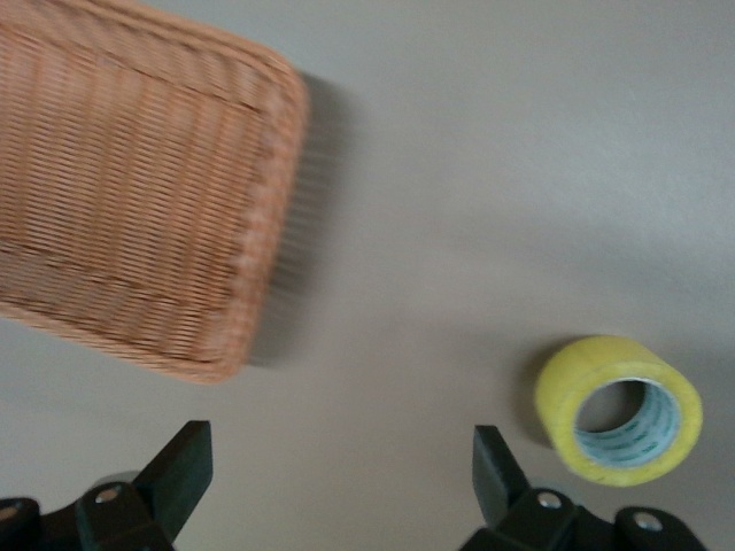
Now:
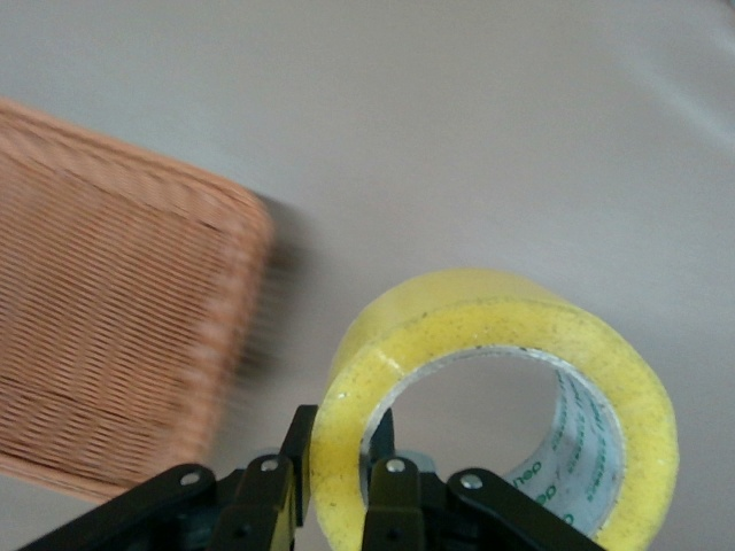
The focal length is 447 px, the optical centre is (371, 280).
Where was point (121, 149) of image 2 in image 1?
[152, 15]
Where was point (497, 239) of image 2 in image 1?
[557, 115]
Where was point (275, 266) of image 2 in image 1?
[317, 148]
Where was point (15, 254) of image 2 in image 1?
[68, 142]
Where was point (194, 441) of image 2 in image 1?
[243, 318]
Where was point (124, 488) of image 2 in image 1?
[182, 360]
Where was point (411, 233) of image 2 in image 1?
[461, 111]
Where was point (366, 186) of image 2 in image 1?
[412, 58]
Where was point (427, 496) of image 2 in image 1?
on the gripper
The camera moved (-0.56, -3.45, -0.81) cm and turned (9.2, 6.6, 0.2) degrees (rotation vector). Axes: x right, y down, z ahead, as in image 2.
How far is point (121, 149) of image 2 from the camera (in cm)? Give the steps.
In image 1: (152, 15)
Lens distortion: small
Corrected for the turn = (152, 15) rotated by (-9.2, -6.6, -0.2) degrees = (104, 92)
Parallax in y = 92 - 149 = -57 px
Pixels from centre = 92 - 280 = -188 px
Depth = (focal length * move down - pixels from centre * move ahead) / parallax = (447 * (-3.45) - (-188) * (-0.81)) / (-57) = (-1542.15 - 152.28) / (-57) = -1694.43 / (-57) = 29.7 cm
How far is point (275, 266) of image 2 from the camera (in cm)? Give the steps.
In image 1: (317, 148)
Lens distortion: small
Corrected for the turn = (317, 148) rotated by (-9.2, -6.6, -0.2) degrees = (266, 222)
Parallax in y = 222 - 266 = -44 px
Pixels from centre = 222 - 280 = -58 px
Depth = (focal length * move down - pixels from centre * move ahead) / parallax = (447 * (-3.45) - (-58) * (-0.81)) / (-44) = (-1542.15 - 46.98) / (-44) = -1589.13 / (-44) = 36.1 cm
